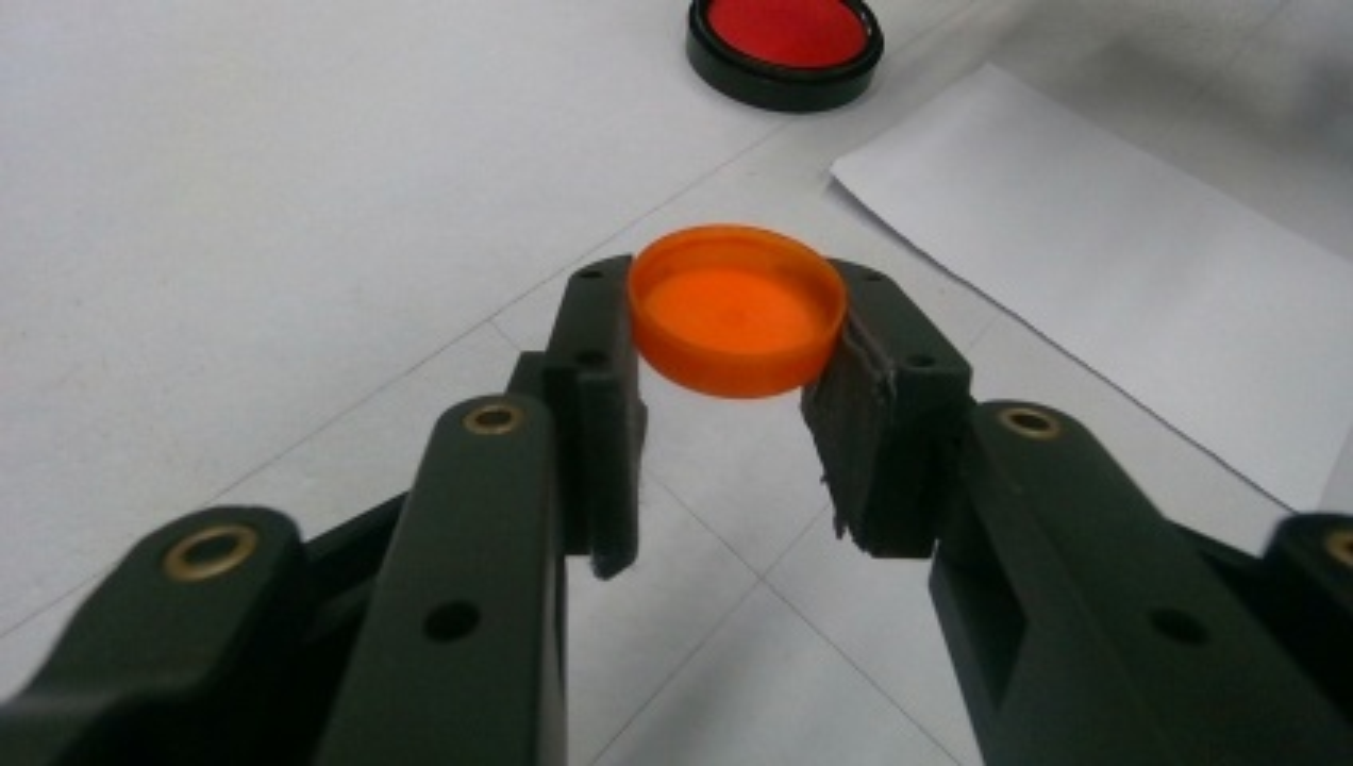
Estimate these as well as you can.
Input: Distance, the paper at 1182,295 to the shallow orange cap at 735,292 in mm? No need to be exact. Number only.
Output: 166
Input: what is distance of the paper at 1182,295 to the camera
Answer in mm. No need to be exact. Number only.
Output: 200
Input: How broad is the shallow orange cap at 735,292 in mm? No need to be exact. Number only.
Output: 31
Input: How far back from the lens is the shallow orange cap at 735,292 in mm? No need to be exact. Number only.
Output: 110
